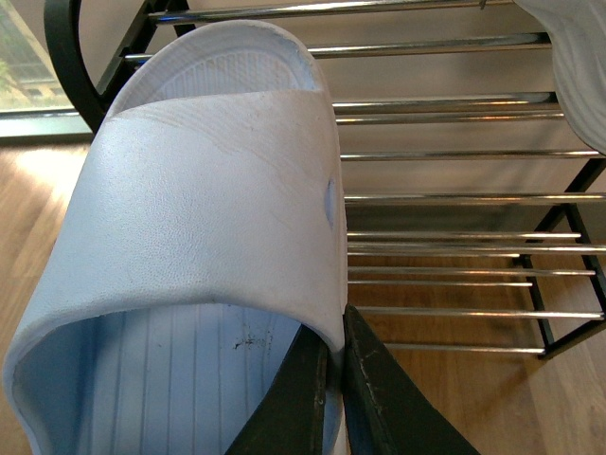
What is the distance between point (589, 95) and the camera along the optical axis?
184 millimetres

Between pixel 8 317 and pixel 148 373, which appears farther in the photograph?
pixel 8 317

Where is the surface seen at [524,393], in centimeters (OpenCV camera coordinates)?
(33.4, 24.5, 56.5)

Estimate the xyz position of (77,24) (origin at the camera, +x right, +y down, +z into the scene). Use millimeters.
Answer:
(-136, -125, 225)

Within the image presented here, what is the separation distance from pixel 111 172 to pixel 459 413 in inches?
24.12

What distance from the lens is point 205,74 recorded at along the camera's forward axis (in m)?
0.146

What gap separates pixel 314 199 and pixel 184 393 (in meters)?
0.083

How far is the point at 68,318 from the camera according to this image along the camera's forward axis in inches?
2.99

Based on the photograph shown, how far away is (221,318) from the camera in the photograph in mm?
141

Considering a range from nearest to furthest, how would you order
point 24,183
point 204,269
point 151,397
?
point 204,269, point 151,397, point 24,183

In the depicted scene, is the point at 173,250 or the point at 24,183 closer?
the point at 173,250

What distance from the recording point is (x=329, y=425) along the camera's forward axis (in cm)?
8.8

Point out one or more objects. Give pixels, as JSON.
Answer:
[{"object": "shoe rack", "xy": [454, 199]}]

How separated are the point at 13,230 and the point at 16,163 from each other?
0.819 ft

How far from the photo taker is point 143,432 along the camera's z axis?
12.2cm

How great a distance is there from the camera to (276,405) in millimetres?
64

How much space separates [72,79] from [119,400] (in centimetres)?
19.9

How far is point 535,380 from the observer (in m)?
0.574
